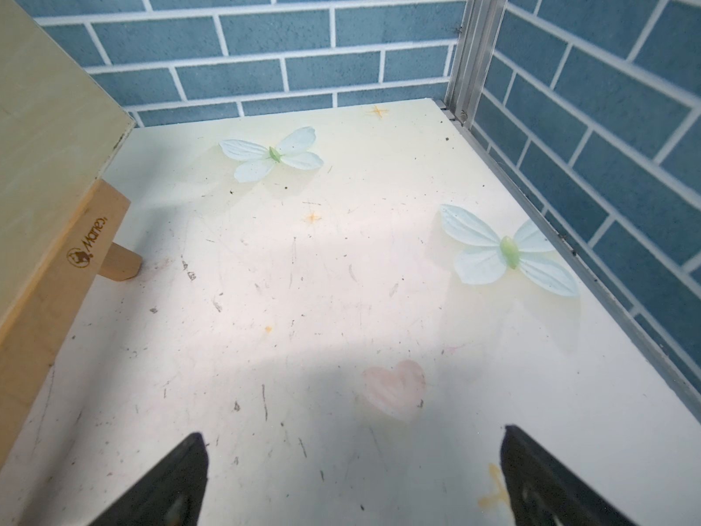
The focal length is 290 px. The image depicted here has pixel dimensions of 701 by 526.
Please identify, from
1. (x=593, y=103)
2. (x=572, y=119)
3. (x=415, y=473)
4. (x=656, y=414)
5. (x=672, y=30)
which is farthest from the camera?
(x=572, y=119)

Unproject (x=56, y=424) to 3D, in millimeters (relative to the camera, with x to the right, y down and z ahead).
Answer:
(-161, 82, 155)

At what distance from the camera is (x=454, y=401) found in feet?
0.540

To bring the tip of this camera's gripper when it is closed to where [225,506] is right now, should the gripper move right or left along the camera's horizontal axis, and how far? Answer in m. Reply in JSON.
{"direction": "left", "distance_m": 0.058}

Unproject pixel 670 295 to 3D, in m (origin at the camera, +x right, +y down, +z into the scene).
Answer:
(0.245, 0.023, 0.228)

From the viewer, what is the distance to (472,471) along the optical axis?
144mm

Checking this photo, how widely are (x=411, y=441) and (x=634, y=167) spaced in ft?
0.879

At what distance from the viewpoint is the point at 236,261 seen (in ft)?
0.743

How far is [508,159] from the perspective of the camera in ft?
1.270

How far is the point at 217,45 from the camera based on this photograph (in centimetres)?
33.9

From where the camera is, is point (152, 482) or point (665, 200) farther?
point (665, 200)

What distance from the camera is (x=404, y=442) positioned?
0.496ft

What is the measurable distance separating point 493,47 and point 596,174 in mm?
212

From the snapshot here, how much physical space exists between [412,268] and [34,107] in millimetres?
253

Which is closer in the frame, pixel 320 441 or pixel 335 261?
pixel 320 441

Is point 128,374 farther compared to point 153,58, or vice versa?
point 153,58

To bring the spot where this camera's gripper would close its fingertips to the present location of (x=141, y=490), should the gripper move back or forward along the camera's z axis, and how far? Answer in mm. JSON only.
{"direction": "back", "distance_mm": 26}

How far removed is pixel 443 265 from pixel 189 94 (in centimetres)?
36.3

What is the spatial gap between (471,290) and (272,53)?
1.104ft

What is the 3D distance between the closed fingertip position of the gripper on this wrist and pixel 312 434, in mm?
70

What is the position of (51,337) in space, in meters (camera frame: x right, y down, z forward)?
(-0.136, 0.032, 0.131)

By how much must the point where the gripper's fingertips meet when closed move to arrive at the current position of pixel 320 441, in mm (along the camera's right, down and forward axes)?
(-15, 33, 58)

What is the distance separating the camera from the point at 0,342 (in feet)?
0.380

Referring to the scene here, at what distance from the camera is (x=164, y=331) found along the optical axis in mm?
189

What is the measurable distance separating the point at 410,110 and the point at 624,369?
33.4cm

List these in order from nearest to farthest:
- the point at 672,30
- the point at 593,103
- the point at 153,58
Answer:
the point at 672,30, the point at 593,103, the point at 153,58

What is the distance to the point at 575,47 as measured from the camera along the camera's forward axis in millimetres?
278
